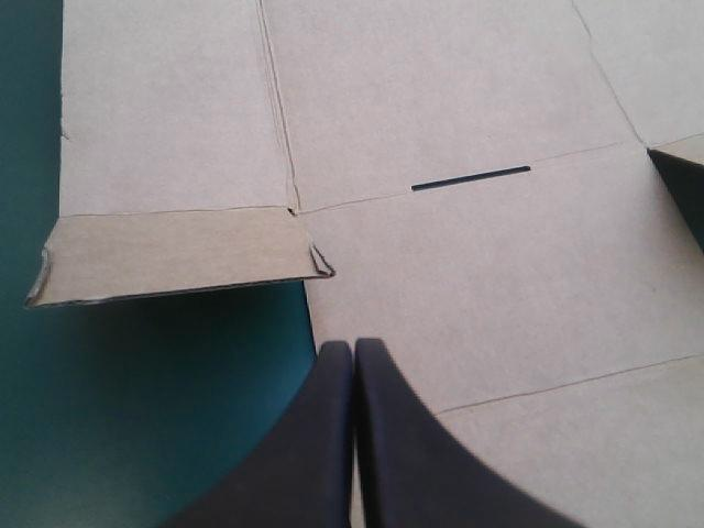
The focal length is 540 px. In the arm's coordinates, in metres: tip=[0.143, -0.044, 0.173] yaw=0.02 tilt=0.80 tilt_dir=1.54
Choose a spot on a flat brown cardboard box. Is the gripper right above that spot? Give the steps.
Flat brown cardboard box: at (461, 275)
Spot straight below the gripper: (340, 430)
Gap right in the image ≈ 0.054 m
Gap up in the image ≈ 0.064 m
Image right, in the arm's axes = (cos(yaw), sin(yaw)) = (cos(0.02), sin(0.02)) = (1.000, 0.020)
Image up, in the arm's axes = (-sin(yaw), cos(yaw)) = (-0.020, 1.000)
Move = gap right × image right + gap up × image up = 0.054 × (1.000, 0.020) + 0.064 × (-0.020, 1.000) = (0.053, 0.065) m
Target = tip + move = (0.143, -0.044) + (0.053, 0.065) = (0.196, 0.021) m
Distance to move = √(0.053² + 0.065²) = 0.084 m
Lined up (within 0.02 m)? 0.084 ≥ 0.02, so no
